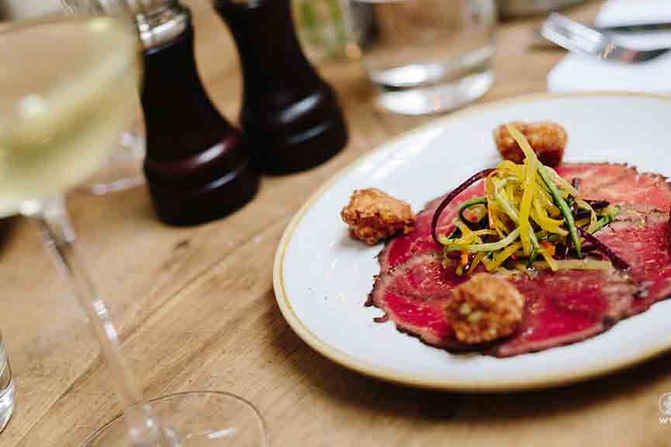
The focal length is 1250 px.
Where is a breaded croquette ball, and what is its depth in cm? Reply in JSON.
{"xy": [484, 309], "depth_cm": 57.3}
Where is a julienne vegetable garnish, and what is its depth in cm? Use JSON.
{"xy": [526, 221], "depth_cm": 62.8}
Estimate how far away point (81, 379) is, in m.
0.667
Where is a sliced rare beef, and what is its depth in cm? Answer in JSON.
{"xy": [547, 290], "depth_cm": 60.5}
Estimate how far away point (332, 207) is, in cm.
72.2
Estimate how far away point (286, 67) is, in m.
0.826
